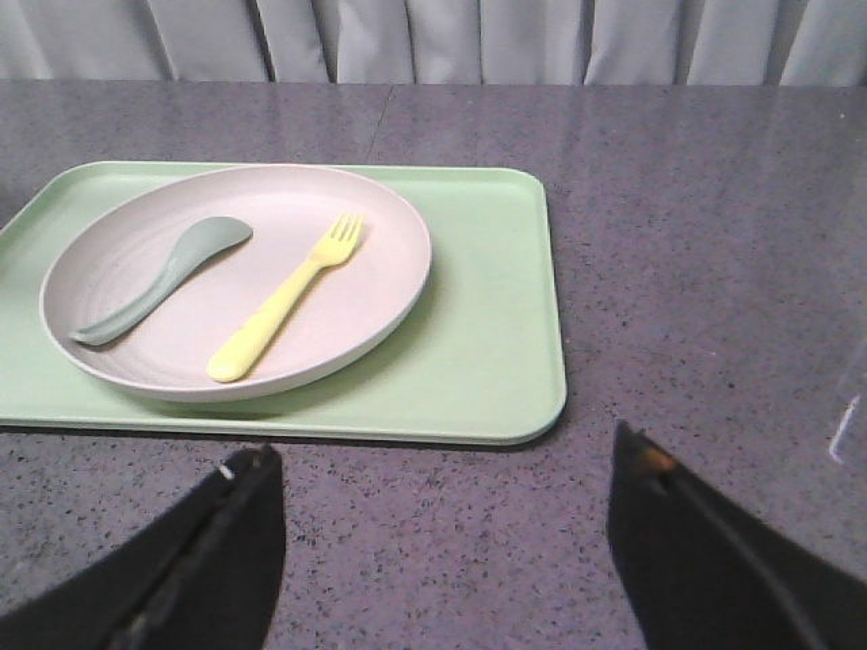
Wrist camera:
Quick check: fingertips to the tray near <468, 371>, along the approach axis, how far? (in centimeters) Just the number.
22.9
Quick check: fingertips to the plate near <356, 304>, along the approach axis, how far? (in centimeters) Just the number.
28.6
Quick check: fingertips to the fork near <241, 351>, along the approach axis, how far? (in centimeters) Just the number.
24.0
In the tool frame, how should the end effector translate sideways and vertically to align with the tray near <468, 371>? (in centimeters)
right 1.6 / down 8.8
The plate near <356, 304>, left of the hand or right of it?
left
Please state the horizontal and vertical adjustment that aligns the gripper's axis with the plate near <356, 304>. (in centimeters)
left 4.9 / down 7.0
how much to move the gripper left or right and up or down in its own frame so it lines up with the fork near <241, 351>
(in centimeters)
left 10.9 / down 8.1
